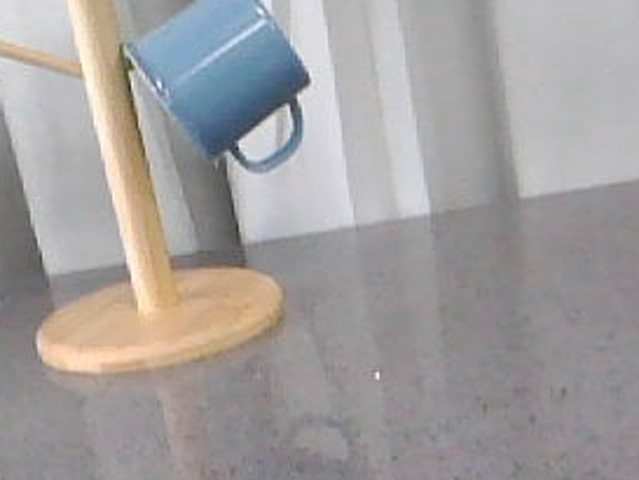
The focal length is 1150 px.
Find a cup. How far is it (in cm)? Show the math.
Pixel: (218, 66)
Opposite edges: (179, 122), (289, 43)
Size in pixels = √((289 - 179)² + (122 - 43)²) = 135 px
Real size ≈ 6.7 cm
Distance from the camera = focal length × real size / size in pixels = 1150 × 6.7 / 135 = 57.1 cm
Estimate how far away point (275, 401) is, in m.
0.501
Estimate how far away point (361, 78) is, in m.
0.738
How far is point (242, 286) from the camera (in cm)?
63.3
